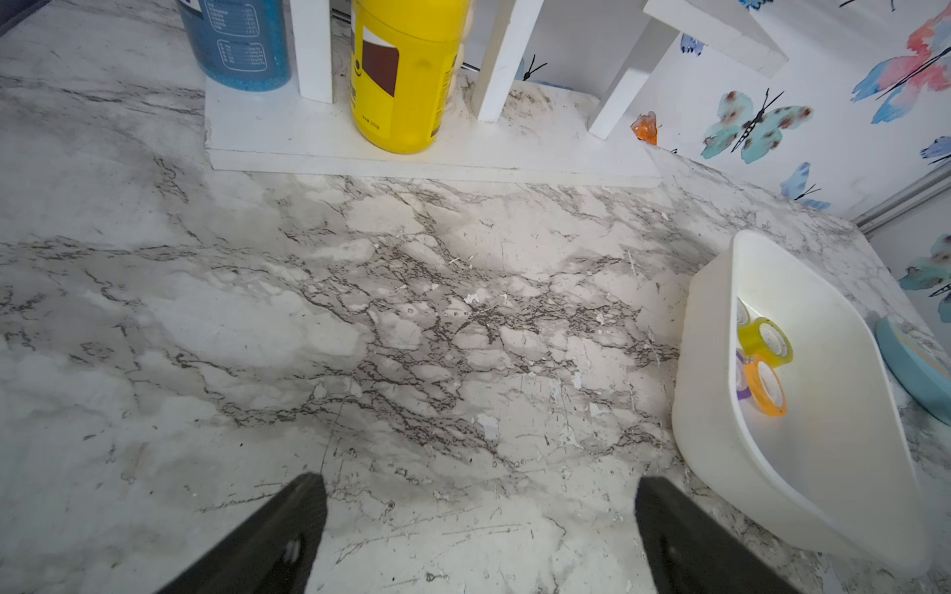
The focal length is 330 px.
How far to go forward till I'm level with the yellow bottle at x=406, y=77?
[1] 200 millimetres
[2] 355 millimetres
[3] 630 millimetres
1
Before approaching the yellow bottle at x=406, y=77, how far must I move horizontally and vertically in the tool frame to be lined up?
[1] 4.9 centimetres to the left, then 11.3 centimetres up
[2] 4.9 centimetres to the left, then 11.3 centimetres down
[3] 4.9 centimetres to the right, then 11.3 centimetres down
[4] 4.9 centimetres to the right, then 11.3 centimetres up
1
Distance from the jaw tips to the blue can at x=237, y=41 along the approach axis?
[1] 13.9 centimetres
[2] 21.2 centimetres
2
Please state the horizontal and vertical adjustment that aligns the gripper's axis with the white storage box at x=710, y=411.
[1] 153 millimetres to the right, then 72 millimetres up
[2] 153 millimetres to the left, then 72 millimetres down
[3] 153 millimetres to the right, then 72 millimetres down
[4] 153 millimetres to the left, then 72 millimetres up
3
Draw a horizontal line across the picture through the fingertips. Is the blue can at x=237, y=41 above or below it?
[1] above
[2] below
1
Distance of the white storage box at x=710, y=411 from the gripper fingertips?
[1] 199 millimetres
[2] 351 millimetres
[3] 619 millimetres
1
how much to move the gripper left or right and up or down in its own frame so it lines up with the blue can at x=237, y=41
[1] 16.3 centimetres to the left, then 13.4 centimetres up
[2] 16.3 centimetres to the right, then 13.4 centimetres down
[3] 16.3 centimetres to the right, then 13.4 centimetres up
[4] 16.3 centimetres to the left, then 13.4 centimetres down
1
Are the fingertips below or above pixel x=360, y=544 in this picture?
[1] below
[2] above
2
